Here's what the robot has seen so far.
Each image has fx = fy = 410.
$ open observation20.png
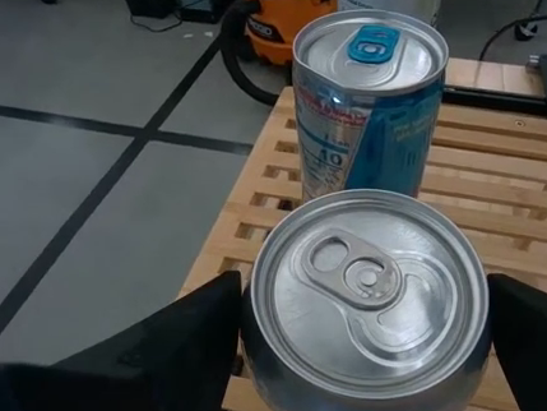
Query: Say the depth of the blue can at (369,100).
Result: Its depth is about 12.4 cm.
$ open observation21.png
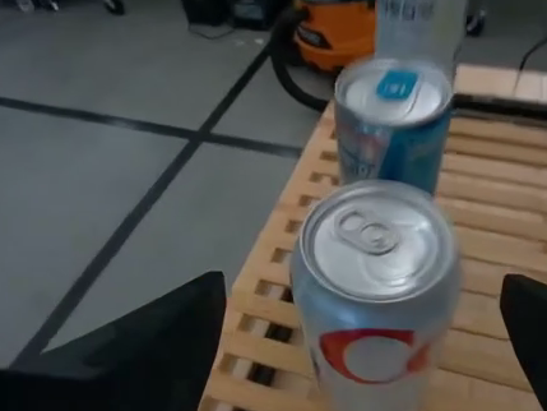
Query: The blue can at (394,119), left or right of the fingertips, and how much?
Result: 1.3 cm right.
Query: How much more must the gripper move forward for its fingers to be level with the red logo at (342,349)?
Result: Roughly 2.3 cm ahead of the tips.
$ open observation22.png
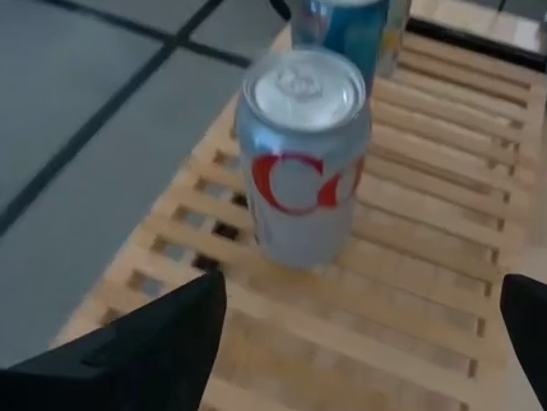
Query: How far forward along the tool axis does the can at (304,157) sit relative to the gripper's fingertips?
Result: I'd say 7.9 cm.
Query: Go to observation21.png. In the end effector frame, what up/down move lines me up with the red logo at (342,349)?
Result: The red logo at (342,349) is 3.4 cm down.
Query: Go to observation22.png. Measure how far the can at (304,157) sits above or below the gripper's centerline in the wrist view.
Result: Around 2.2 cm up, I think.
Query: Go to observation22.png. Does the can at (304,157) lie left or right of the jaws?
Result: Left!
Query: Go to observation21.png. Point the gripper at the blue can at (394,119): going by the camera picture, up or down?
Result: Move up in the image.
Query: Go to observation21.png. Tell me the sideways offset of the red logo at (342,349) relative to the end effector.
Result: Roughly 0.8 cm left.
